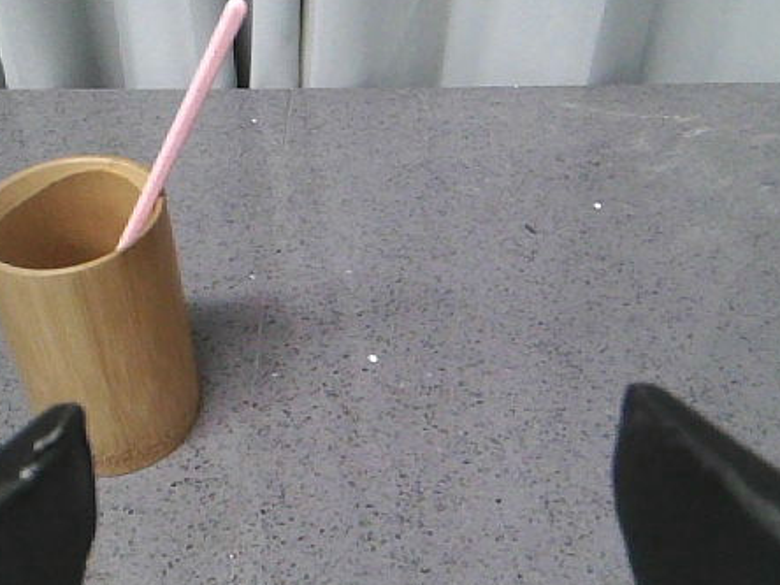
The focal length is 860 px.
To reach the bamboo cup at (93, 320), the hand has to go left.
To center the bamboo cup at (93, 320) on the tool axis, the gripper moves 106 millimeters left and 88 millimeters down.
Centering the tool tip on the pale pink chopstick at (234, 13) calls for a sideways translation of 47 millimeters left.
